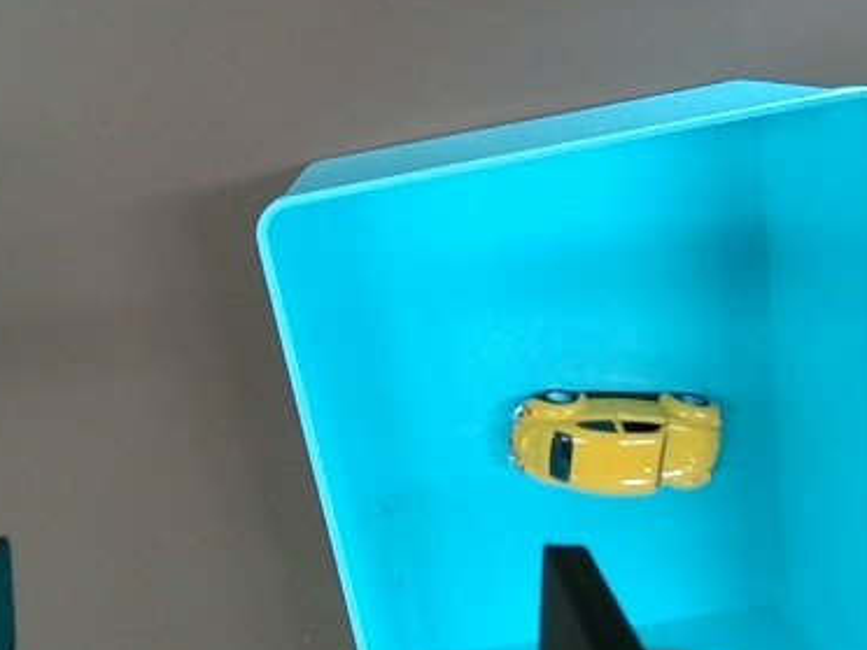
If the car were pushed to the left in the image, would it end up nearer the photo's centre?
Answer: yes
Would the NumPy slice img[:, img.shape[1] // 2:] include the car?
Answer: yes
